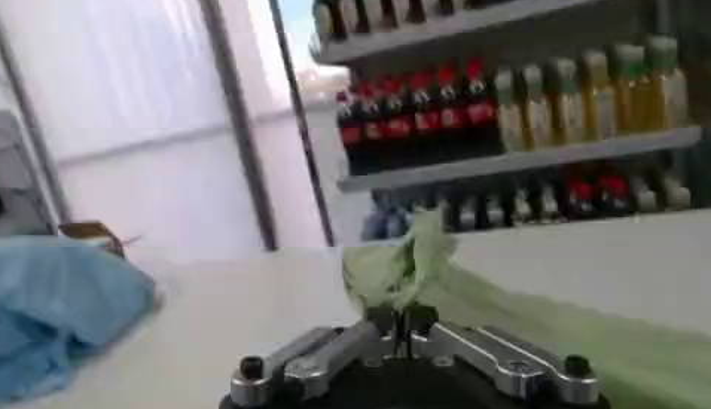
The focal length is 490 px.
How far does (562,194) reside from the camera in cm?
130.8

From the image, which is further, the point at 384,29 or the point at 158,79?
the point at 158,79

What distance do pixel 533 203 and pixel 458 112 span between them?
0.322 m

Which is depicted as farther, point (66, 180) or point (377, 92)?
point (66, 180)

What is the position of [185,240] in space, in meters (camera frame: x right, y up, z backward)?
(-0.839, -0.175, -2.444)

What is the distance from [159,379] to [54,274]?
163mm

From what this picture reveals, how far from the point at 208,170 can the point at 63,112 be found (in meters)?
0.838

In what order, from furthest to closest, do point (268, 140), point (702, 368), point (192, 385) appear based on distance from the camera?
point (268, 140) → point (192, 385) → point (702, 368)

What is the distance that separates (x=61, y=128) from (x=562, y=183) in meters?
2.363

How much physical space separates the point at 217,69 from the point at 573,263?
76.07 inches

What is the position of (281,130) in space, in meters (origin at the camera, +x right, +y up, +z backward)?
(-0.317, 0.321, -2.121)

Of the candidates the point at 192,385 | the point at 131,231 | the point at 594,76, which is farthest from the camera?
the point at 131,231

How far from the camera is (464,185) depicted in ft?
4.956

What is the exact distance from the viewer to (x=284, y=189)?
2.190 meters

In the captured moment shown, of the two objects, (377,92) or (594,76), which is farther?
(377,92)

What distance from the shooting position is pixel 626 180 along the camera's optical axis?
1271mm

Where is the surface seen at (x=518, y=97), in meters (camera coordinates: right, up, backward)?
(0.409, 0.269, -1.215)

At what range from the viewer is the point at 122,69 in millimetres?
2272

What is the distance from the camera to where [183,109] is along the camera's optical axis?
224.1 cm

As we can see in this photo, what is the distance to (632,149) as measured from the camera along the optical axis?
3.669 feet

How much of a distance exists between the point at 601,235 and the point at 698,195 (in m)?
0.844

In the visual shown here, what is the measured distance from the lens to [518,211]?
1274 mm

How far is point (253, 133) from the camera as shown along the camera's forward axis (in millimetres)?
2167
